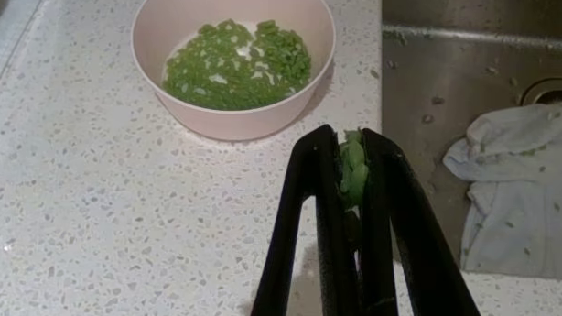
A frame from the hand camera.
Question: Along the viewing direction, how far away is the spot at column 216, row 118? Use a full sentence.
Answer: In this image, the depth of the spot at column 216, row 118 is roughly 32 cm.

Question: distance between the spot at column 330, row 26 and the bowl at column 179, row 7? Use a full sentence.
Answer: The 3D distance between the spot at column 330, row 26 and the bowl at column 179, row 7 comes to 10 cm.

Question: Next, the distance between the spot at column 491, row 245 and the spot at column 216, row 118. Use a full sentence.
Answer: The Euclidean distance from the spot at column 491, row 245 to the spot at column 216, row 118 measures 31 cm.

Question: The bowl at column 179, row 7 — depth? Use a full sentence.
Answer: The bowl at column 179, row 7 appears at a camera distance of 37 cm.

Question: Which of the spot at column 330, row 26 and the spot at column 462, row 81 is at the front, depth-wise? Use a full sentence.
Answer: Between the spot at column 330, row 26 and the spot at column 462, row 81, the one closer to the camera is the spot at column 330, row 26.

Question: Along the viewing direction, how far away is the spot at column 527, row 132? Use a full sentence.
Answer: Judging by eye, the spot at column 527, row 132 is 58 cm from the camera.

